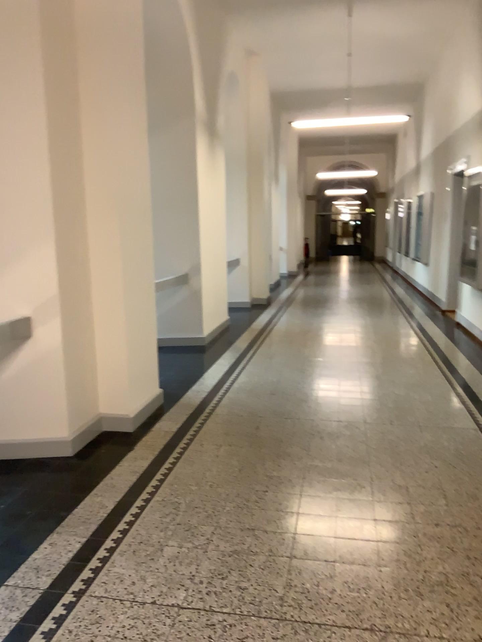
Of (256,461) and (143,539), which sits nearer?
(143,539)

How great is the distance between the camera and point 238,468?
3.38m

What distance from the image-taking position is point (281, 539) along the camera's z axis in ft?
8.56

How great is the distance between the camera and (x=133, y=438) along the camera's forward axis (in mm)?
3924

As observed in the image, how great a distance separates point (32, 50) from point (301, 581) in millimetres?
3317

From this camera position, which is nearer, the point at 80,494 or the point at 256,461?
the point at 80,494

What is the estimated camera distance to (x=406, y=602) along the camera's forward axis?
2180 mm

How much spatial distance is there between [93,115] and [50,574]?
2.82 metres

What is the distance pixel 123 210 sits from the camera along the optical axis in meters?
3.91

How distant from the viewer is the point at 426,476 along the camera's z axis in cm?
325

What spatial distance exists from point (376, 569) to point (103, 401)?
2.37 metres

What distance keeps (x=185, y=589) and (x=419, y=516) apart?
129 centimetres

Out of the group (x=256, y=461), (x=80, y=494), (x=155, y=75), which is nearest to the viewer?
(x=80, y=494)

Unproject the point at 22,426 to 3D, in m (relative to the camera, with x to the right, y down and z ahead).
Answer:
(-1.47, 0.72, 3.59)

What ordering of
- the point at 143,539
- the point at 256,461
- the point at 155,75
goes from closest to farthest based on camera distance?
the point at 143,539
the point at 256,461
the point at 155,75

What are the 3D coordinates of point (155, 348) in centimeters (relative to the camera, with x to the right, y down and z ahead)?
(-76, 26, 470)

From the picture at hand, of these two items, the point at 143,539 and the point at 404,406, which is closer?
the point at 143,539

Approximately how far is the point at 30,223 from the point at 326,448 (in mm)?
2442

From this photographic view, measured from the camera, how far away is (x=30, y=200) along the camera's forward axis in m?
3.37

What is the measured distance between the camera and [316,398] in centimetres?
468

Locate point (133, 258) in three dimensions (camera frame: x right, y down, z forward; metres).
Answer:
(-0.84, -0.47, 4.13)

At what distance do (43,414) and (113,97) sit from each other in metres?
2.23

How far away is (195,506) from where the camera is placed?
293 cm
